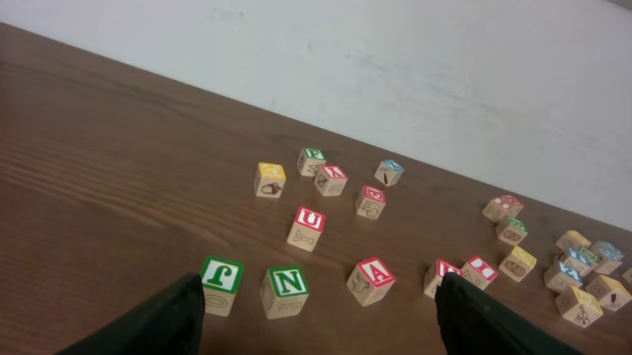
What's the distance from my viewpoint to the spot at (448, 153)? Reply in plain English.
From where the picture was taken, the spot at (448, 153) is about 64.0 cm away.

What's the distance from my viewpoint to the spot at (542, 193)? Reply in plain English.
From where the picture was taken, the spot at (542, 193) is about 67.8 cm away.

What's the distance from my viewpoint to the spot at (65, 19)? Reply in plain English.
From where the picture was taken, the spot at (65, 19) is about 55.0 cm away.

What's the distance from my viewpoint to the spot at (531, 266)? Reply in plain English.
From where the picture was taken, the spot at (531, 266) is about 40.6 cm away.

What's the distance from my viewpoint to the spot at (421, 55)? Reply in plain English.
From where the picture was taken, the spot at (421, 55) is about 55.0 cm away.

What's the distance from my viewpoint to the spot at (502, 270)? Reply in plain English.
From where the picture was taken, the spot at (502, 270) is about 42.9 cm away.

